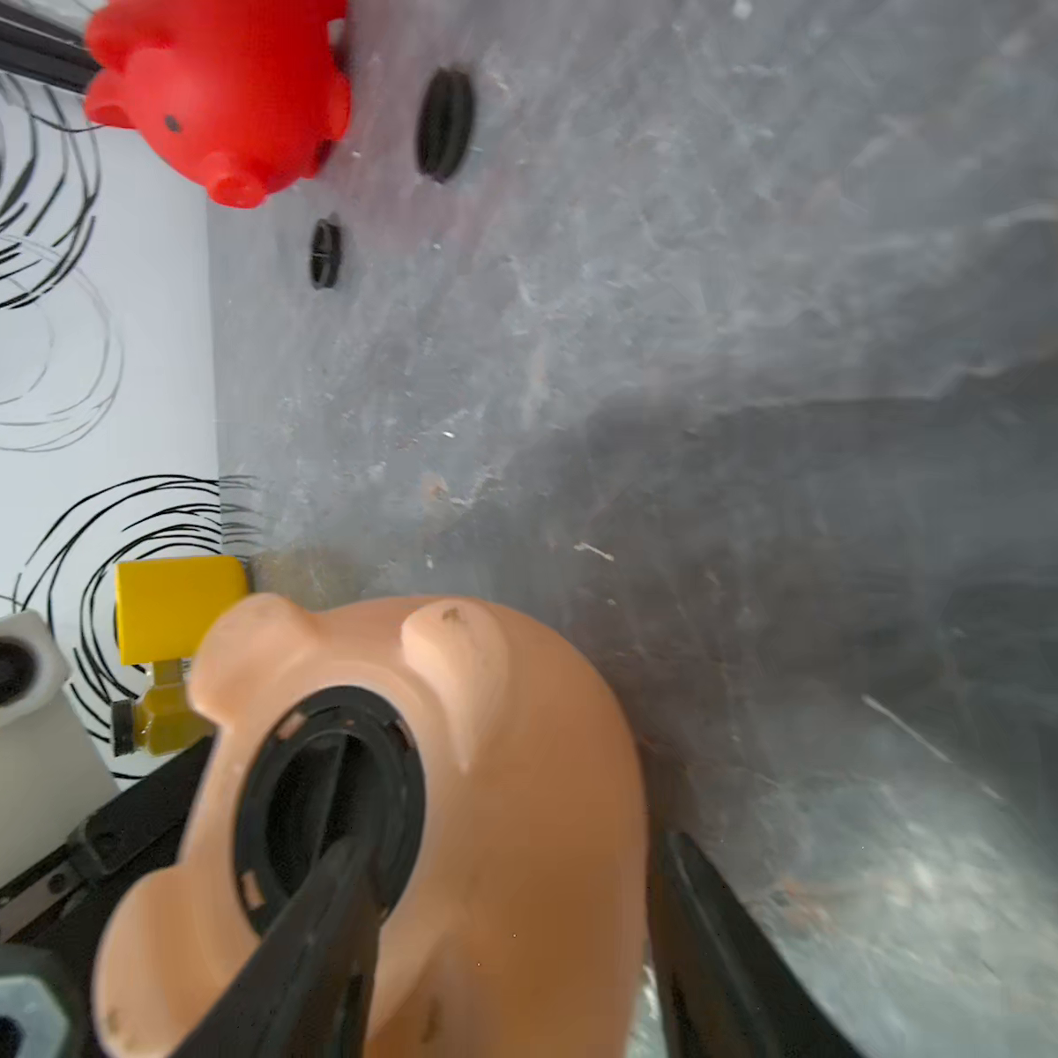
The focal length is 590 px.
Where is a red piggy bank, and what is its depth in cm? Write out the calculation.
Location: (221, 78)
Endpoints: (84, 104), (350, 104)
Apparent size = 350 - 84 = 266 px
True size ≈ 12.6 cm
Distance = focal length * true size / apparent size = 590 * 12.6 / 266 = 27.9 cm
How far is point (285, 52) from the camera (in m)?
0.275
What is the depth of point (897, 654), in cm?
10.8
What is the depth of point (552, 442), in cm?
18.6
